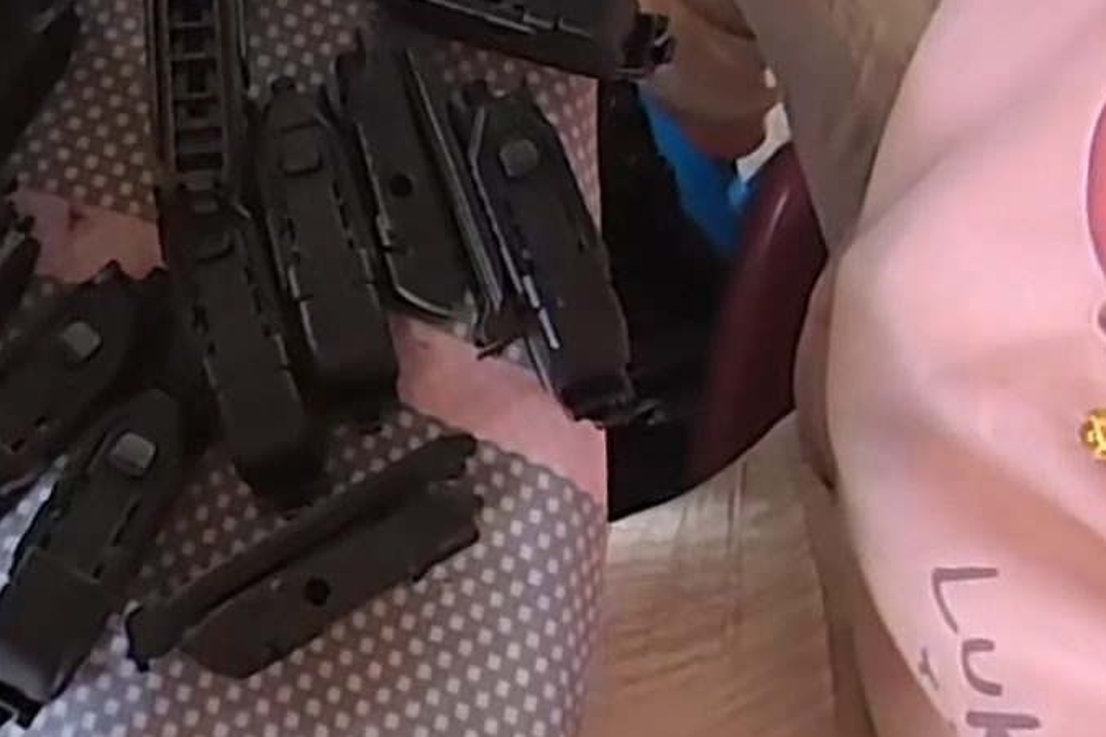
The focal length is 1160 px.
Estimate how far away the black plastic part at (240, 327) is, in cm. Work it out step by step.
Edges: (184, 188), (289, 508)
Real size: about 7.3 cm
Size in pixels = sqrt((289 - 184)^2 + (508 - 188)^2) = 337 px
Distance from the camera = focal length * real size / size in pixels = 1160 * 7.3 / 337 = 25.1 cm
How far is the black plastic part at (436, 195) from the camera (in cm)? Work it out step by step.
Edges: (366, 40), (484, 354)
Real size: about 7.6 cm
Size in pixels = sqrt((484 - 366)^2 + (354 - 40)^2) = 335 px
Distance from the camera = focal length * real size / size in pixels = 1160 * 7.6 / 335 = 26.3 cm
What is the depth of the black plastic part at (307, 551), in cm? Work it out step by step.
Edges: (129, 651), (476, 451)
Real size: about 8.4 cm
Size in pixels = sqrt((476 - 129)^2 + (651 - 451)^2) = 401 px
Distance from the camera = focal length * real size / size in pixels = 1160 * 8.4 / 401 = 24.3 cm
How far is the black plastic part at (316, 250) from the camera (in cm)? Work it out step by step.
Edges: (281, 81), (363, 420)
Real size: about 7.8 cm
Size in pixels = sqrt((363 - 281)^2 + (420 - 81)^2) = 349 px
Distance from the camera = focal length * real size / size in pixels = 1160 * 7.8 / 349 = 25.9 cm
